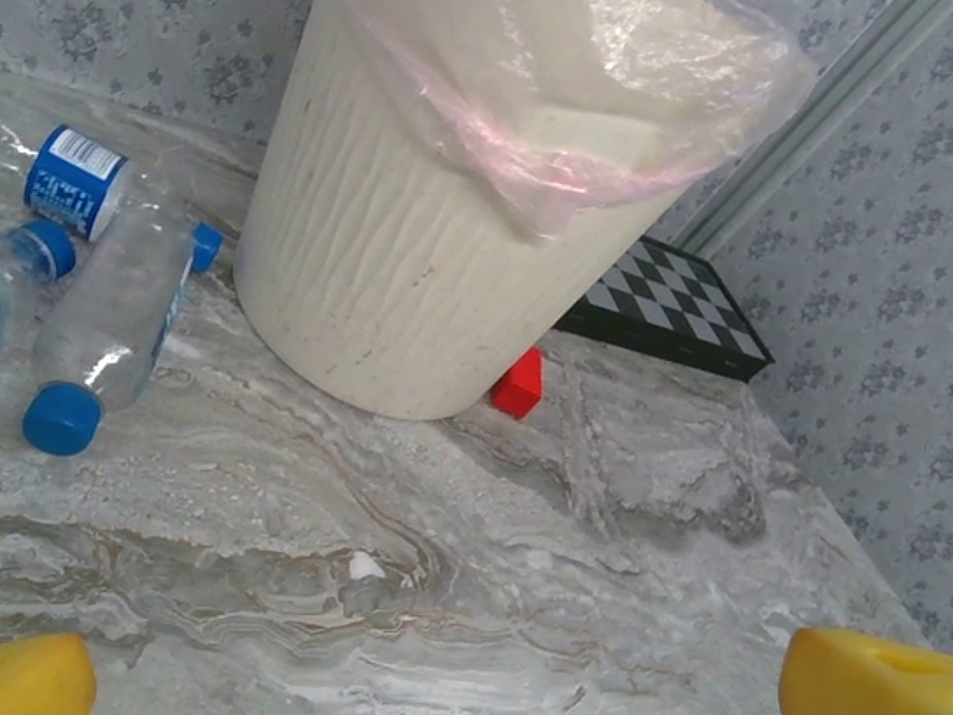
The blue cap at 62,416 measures 2.9 centimetres across.
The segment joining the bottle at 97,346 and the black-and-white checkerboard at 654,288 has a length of 59.9 centimetres.
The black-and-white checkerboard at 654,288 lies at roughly 75.4 centimetres from the camera.
